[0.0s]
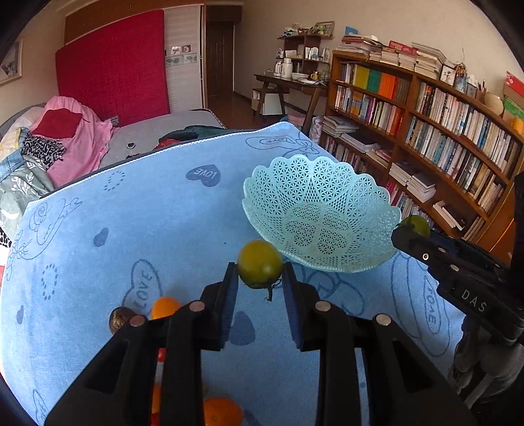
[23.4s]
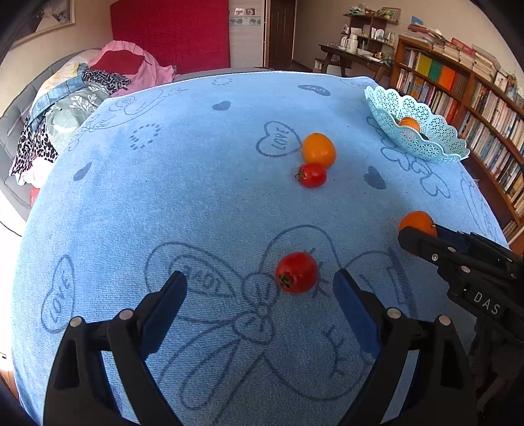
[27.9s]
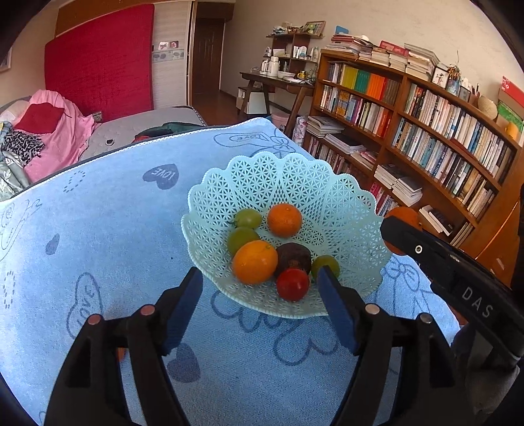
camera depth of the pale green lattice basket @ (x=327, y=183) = 264 millimeters
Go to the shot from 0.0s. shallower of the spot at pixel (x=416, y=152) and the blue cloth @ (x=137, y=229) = the blue cloth @ (x=137, y=229)
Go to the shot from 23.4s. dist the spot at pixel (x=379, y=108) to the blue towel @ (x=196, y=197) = 262 millimeters
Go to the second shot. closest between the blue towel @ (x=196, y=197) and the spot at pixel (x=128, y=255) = the spot at pixel (x=128, y=255)
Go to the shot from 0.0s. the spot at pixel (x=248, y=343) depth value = 176 millimeters
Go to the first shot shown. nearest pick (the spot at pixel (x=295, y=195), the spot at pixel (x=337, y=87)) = the spot at pixel (x=295, y=195)
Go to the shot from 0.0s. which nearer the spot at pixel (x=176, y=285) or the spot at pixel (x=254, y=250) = the spot at pixel (x=254, y=250)
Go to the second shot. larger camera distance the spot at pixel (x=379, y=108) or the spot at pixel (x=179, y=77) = the spot at pixel (x=179, y=77)
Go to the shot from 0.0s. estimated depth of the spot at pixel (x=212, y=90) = 4266 millimeters
